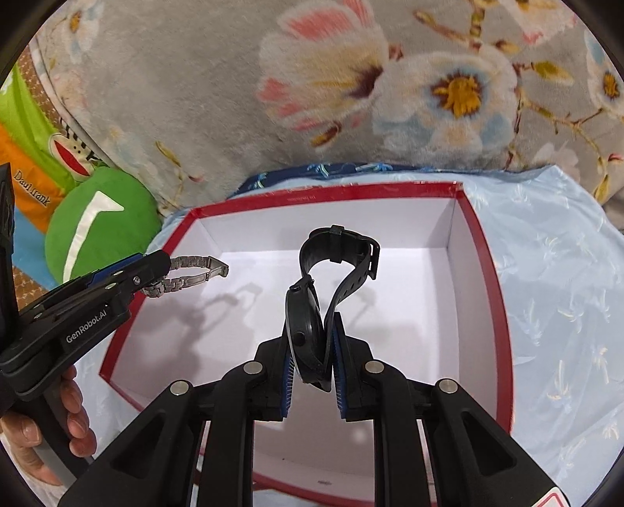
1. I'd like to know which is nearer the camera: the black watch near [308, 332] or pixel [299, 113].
The nearer one is the black watch near [308, 332].
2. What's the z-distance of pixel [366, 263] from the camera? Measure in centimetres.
Close to 13.5 cm.
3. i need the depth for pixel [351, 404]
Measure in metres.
It's roughly 0.066 m from the lens.
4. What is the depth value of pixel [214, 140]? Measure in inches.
Pixel [214, 140] sits about 13.3 in away.
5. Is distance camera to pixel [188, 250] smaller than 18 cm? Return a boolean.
False
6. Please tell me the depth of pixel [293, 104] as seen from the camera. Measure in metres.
Maybe 0.271 m.
